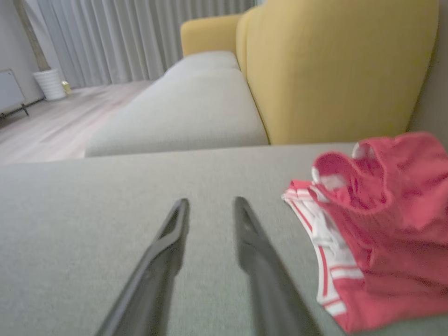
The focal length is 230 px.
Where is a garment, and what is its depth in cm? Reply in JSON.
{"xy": [400, 233], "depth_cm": 17.4}
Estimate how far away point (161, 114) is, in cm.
74.0
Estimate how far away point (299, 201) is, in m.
0.29
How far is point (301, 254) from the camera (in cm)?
23.9
